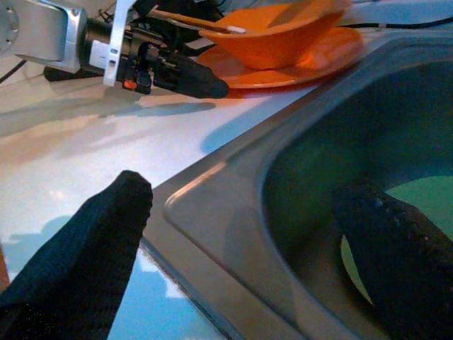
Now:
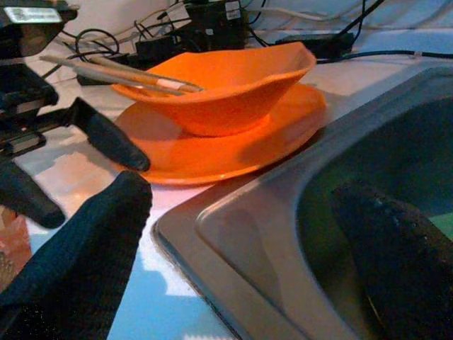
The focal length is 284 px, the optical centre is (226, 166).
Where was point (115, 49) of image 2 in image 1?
hidden
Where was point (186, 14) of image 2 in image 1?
out of view
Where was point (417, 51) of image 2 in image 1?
[381, 23]
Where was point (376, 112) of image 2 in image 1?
[342, 86]
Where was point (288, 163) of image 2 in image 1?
[255, 143]
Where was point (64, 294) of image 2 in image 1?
on the gripper
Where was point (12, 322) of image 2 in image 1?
on the gripper
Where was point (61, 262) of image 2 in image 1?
on the gripper
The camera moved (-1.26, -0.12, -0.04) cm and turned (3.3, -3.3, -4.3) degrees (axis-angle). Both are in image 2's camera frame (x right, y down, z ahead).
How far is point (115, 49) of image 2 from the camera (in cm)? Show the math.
Match in image 1: hidden, so can't triangulate
Depth by eye ≈ 70.5 cm
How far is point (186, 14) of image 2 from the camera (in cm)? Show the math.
Match in image 1: out of view, so can't triangulate
Depth by eye ≈ 63.9 cm
